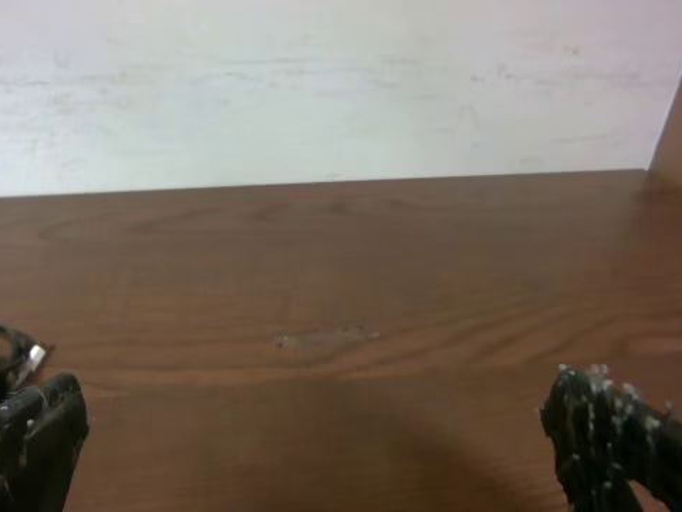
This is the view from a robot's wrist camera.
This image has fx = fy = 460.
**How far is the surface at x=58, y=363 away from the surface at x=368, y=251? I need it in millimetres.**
291 millimeters

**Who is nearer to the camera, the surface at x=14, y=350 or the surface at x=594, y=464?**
the surface at x=594, y=464

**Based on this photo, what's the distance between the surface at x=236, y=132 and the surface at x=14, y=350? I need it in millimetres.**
351 millimeters

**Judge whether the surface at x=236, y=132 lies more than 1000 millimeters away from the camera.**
no

